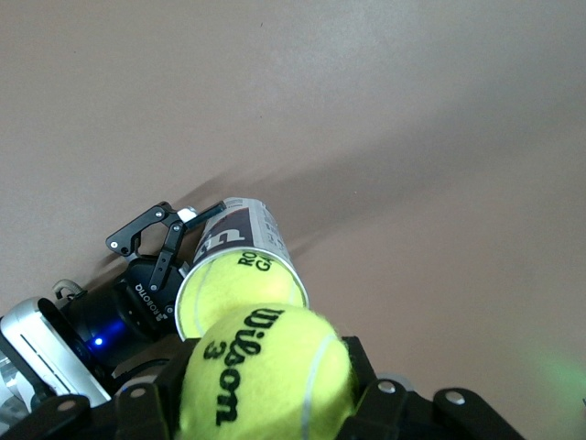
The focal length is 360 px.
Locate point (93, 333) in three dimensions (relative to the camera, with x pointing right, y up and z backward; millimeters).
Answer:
(-162, -90, -283)

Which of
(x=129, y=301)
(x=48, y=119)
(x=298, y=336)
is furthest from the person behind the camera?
(x=48, y=119)

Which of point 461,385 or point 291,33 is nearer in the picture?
point 291,33

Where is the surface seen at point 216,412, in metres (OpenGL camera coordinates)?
(-0.025, -0.060, -0.110)

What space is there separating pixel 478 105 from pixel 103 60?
406 millimetres

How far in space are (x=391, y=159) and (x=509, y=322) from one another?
11.11 inches

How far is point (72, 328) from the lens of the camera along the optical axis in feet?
0.87

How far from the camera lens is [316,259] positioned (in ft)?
1.37

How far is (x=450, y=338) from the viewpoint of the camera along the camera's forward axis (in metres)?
0.47

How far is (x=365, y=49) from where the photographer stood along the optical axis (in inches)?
14.85

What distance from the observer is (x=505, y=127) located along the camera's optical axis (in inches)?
16.36

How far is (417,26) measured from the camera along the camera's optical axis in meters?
0.38

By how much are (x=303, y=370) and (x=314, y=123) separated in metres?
0.31

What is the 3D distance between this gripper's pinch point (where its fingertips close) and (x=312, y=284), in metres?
0.26

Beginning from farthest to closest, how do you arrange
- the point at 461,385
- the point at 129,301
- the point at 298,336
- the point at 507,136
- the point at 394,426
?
1. the point at 461,385
2. the point at 507,136
3. the point at 129,301
4. the point at 298,336
5. the point at 394,426

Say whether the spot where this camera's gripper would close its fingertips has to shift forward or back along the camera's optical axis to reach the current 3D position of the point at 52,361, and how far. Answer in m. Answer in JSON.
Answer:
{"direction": "forward", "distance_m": 0.066}

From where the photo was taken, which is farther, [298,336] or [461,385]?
[461,385]

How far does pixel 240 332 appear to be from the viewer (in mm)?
126

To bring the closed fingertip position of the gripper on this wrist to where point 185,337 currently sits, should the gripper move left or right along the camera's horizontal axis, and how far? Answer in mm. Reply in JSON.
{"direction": "left", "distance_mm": 43}

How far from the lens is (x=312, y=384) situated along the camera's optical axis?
11.4 centimetres

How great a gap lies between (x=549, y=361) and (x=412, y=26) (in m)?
0.49

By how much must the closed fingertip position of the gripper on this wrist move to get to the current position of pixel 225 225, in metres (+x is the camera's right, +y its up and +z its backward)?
(-0.042, 0.057, -0.104)

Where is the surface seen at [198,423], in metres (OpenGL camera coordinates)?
(-0.031, -0.064, -0.111)

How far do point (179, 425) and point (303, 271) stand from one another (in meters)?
0.31

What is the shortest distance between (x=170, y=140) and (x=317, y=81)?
167 millimetres

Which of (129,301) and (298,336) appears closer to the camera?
(298,336)

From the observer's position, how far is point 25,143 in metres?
0.35
